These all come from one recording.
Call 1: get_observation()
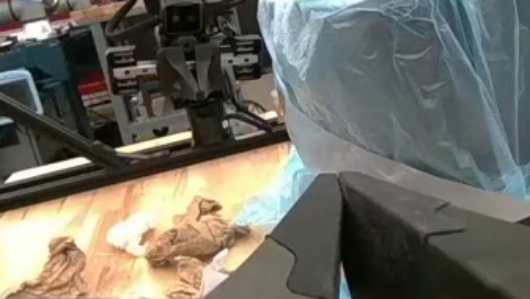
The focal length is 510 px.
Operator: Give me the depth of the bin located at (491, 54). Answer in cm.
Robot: 22.1
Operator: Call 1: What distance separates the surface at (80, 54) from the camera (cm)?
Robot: 289.5
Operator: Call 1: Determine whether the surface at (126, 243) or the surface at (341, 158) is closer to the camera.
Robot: surface at (341, 158)
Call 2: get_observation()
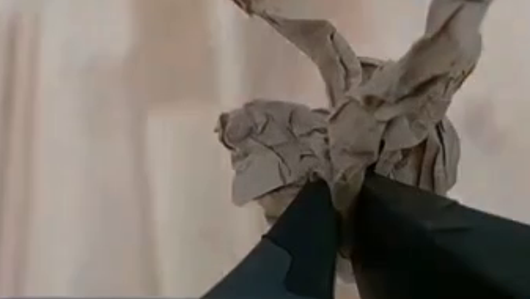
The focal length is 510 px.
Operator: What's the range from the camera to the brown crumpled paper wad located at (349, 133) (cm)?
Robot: 11.3
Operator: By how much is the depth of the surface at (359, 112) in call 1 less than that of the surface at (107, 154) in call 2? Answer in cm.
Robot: 3.7
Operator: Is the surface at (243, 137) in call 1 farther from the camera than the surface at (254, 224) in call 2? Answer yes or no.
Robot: Yes
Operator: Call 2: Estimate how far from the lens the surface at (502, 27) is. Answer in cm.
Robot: 26.3
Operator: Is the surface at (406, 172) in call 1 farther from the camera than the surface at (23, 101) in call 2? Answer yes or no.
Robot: No
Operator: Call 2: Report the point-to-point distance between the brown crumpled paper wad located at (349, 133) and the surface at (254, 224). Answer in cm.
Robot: 14.8
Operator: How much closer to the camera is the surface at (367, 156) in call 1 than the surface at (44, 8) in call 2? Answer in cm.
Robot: 5.0
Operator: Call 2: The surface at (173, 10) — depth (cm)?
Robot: 28.6
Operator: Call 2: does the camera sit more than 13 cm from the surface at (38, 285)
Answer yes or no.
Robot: Yes
